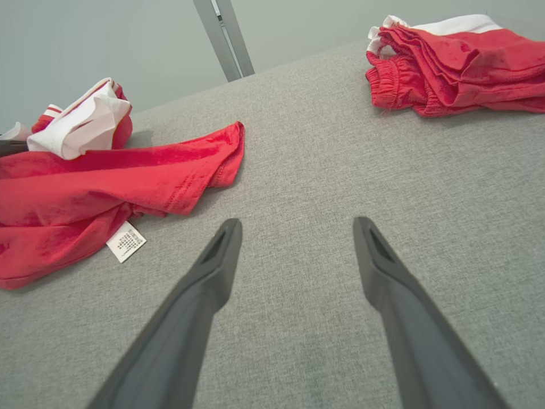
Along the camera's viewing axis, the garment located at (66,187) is 9.2 in out.
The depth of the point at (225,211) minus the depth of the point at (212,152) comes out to -1.9 in.
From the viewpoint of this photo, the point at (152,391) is 2.2 in away.
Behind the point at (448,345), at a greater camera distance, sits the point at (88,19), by 21.9 in.
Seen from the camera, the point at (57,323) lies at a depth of 8.6 in.
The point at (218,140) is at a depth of 11.8 in.
